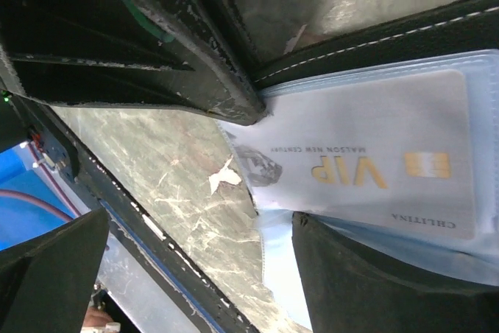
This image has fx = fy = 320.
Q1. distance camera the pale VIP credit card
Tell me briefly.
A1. About 10.6 centimetres.

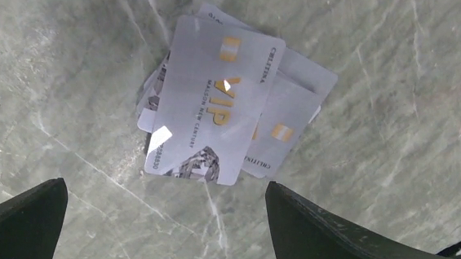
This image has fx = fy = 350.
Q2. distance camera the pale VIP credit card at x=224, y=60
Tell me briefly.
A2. About 17.1 centimetres.

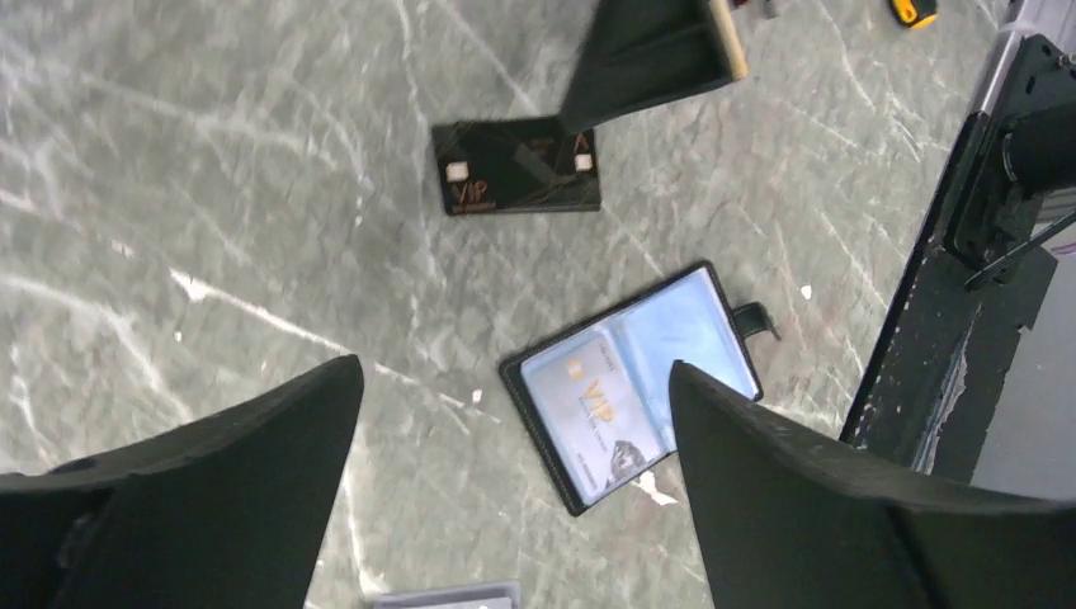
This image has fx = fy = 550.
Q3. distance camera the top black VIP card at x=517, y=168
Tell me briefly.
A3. About 32.9 centimetres.

